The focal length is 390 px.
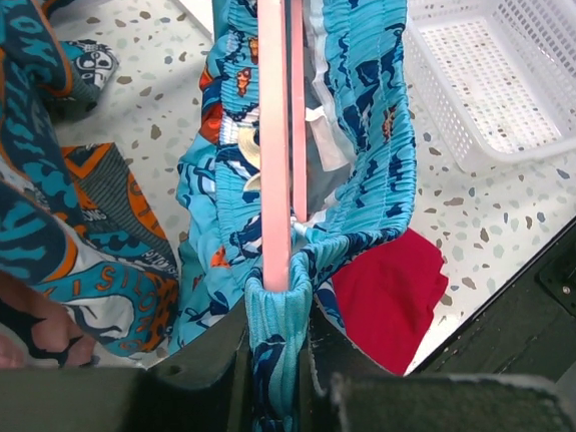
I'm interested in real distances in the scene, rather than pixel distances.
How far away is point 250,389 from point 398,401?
0.074 m

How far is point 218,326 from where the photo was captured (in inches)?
3.94

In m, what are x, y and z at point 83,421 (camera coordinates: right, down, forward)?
(-0.017, 0.017, 0.032)

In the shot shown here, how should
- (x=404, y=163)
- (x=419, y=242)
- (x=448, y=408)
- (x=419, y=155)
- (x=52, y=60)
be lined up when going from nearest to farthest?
(x=448, y=408)
(x=404, y=163)
(x=52, y=60)
(x=419, y=242)
(x=419, y=155)

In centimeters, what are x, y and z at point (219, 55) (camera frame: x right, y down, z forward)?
(-3.9, -9.3, 23.0)

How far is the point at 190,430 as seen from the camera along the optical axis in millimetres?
51

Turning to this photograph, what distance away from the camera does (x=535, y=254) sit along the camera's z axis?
0.515m

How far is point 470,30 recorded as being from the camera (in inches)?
26.11

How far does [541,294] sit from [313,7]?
1.545ft

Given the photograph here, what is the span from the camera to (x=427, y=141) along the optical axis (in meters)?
0.574

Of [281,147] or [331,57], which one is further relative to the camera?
[331,57]

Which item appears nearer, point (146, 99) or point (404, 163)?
point (404, 163)

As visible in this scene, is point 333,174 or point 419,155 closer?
point 333,174

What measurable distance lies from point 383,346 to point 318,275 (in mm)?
362

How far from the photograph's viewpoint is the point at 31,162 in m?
0.363

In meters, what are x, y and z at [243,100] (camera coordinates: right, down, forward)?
(-0.025, -0.065, 0.225)

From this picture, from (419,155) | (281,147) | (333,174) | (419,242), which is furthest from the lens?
(419,155)

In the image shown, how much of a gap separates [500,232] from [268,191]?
20.32 inches

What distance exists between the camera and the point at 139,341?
0.377m

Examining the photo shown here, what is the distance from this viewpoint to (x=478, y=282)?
0.494 meters

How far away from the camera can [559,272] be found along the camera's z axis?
49.5 cm

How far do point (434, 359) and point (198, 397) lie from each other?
46.8 cm

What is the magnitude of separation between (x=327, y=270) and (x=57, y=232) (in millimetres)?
211
